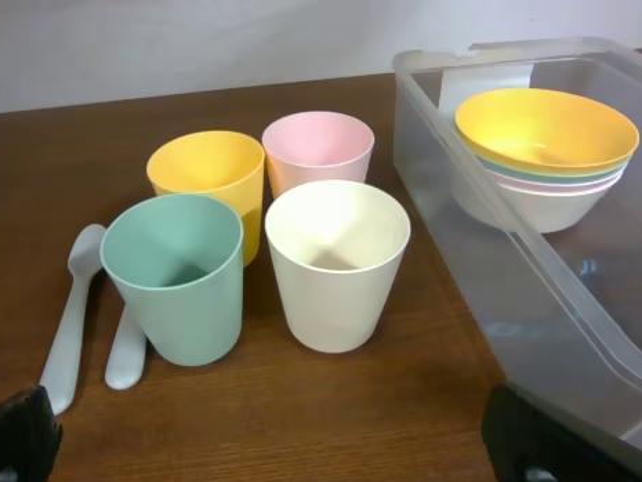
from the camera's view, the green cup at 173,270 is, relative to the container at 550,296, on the left.
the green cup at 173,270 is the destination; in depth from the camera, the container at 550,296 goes farther
